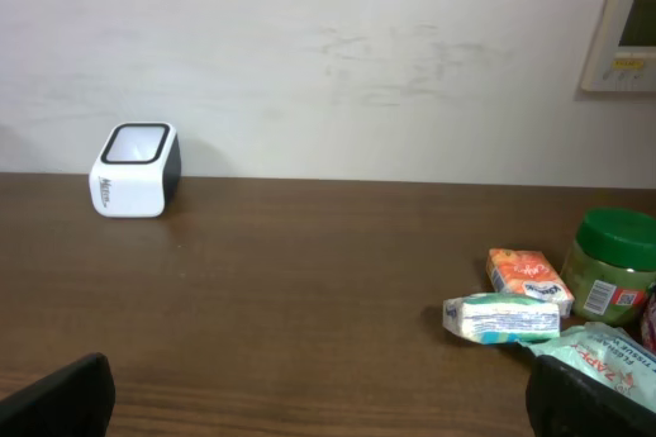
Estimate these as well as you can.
In the left-right direction, the green-lidded jar is displaced from the claw by 9 in to the right.
From where the picture was taken, the green packet at (593, 347) is about 11 in away.
Counting only the direction the gripper points, the green-lidded jar is ahead of the jaw tips by 8 in.
